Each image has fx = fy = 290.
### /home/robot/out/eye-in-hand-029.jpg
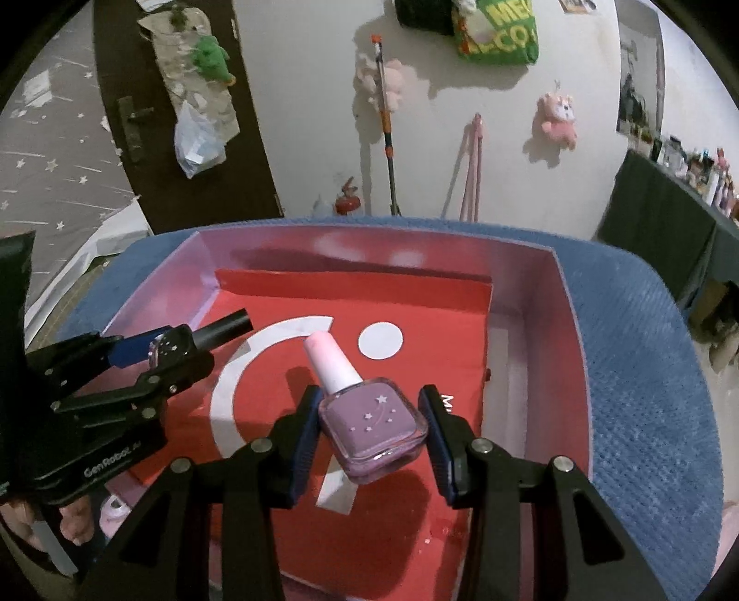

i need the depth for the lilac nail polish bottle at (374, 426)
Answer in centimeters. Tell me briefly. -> 9.7 cm or so.
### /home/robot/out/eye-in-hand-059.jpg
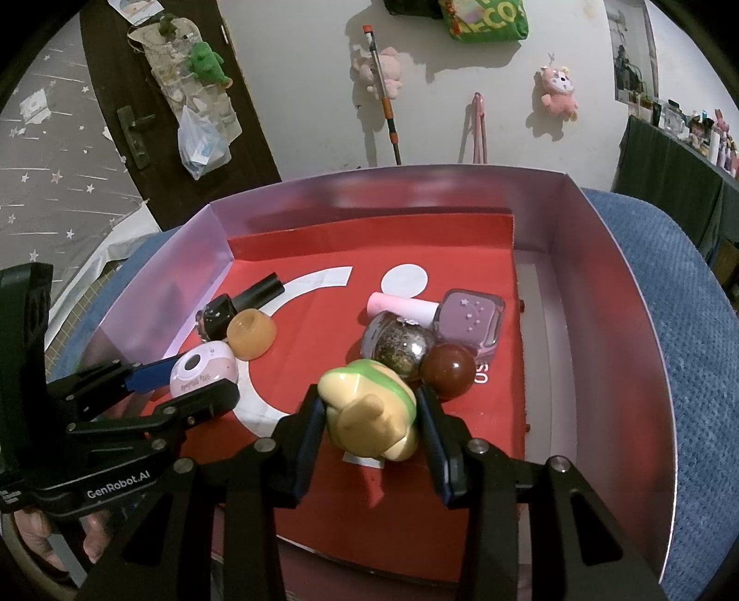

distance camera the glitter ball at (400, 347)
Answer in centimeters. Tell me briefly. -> Somewhere near 13.2 cm.
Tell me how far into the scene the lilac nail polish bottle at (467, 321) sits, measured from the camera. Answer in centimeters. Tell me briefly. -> 13.6 cm, roughly.
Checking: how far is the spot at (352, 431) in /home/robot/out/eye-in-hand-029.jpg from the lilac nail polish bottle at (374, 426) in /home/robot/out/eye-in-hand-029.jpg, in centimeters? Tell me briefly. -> Just about 0.8 cm.
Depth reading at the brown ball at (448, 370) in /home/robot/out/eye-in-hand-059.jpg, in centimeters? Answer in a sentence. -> It's roughly 12.1 cm from the lens.
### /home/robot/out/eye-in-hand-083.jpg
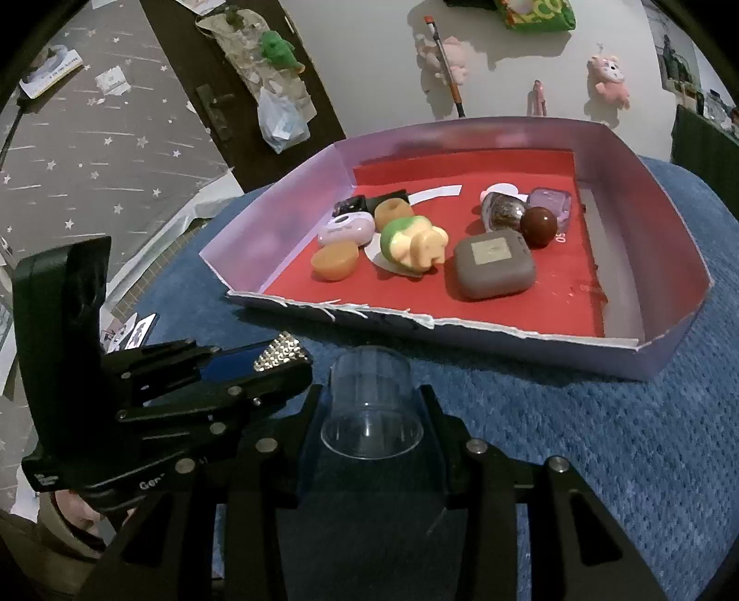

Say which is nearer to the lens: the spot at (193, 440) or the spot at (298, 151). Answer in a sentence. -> That's the spot at (193, 440).
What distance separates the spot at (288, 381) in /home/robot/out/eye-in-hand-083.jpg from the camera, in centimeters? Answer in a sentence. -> The camera is 14.4 cm from the spot at (288, 381) in /home/robot/out/eye-in-hand-083.jpg.
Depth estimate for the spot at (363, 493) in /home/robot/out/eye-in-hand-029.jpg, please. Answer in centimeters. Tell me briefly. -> Depth: 13.7 cm.
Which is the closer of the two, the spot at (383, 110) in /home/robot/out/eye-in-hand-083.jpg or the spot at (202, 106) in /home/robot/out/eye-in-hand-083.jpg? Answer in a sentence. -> The nearer one is the spot at (202, 106) in /home/robot/out/eye-in-hand-083.jpg.
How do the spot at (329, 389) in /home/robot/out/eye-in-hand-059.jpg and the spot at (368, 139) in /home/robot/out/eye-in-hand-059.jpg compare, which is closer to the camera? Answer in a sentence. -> The spot at (329, 389) in /home/robot/out/eye-in-hand-059.jpg sits closer.
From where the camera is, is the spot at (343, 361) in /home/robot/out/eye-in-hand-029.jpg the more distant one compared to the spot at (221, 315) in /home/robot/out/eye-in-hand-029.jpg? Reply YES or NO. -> NO
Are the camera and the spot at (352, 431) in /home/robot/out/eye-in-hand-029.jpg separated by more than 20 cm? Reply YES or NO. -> NO
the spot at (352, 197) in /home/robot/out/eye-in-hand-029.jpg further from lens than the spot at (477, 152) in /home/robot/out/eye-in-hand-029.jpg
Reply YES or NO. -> YES
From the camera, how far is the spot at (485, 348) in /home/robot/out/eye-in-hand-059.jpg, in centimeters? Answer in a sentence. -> The depth is 12.9 cm.
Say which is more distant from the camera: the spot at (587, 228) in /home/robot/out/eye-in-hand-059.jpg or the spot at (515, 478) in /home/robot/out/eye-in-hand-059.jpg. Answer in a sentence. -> The spot at (587, 228) in /home/robot/out/eye-in-hand-059.jpg, it's more distant.
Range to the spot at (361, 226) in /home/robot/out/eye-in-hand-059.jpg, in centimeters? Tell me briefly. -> Approximately 20.7 cm.
